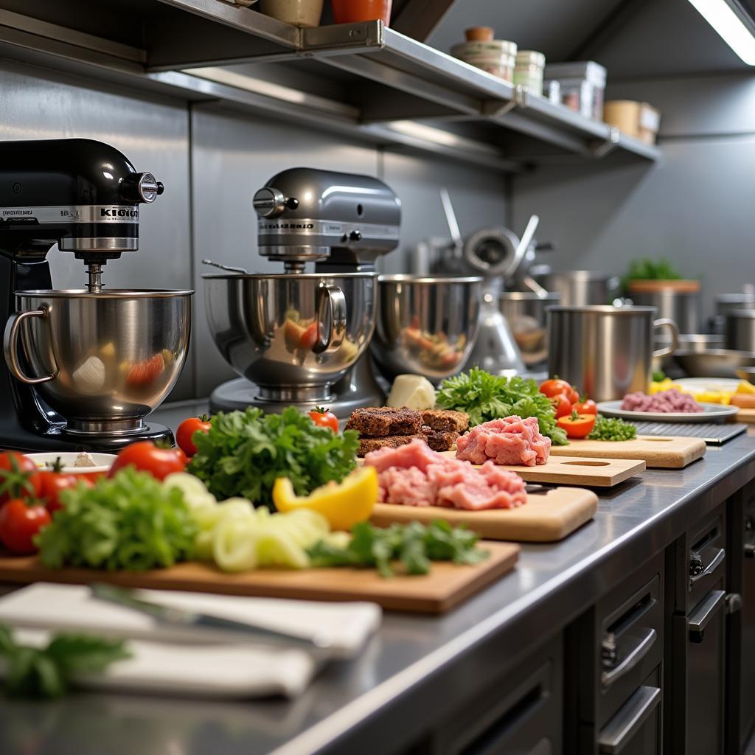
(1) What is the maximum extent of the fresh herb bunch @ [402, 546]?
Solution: 0.17 m.
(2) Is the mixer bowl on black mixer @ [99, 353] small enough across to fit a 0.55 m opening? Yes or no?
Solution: Yes.
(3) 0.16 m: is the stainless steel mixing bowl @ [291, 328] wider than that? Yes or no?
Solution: Yes.
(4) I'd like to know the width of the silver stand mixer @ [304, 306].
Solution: 0.26 m.
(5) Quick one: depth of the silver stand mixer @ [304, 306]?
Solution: 2.38 m.
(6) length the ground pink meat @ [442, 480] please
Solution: 0.19 m.
